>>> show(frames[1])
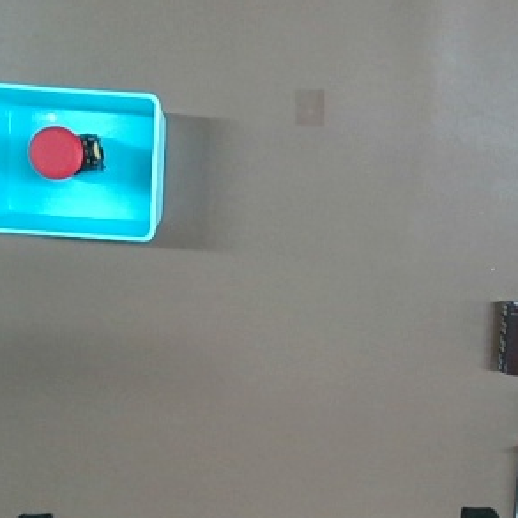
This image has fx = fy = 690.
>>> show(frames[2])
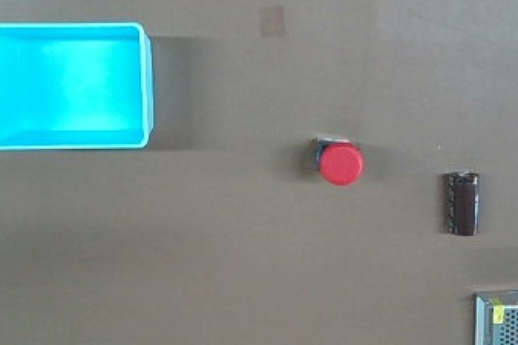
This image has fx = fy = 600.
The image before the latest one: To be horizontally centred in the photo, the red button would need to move right.
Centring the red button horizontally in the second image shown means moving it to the left.
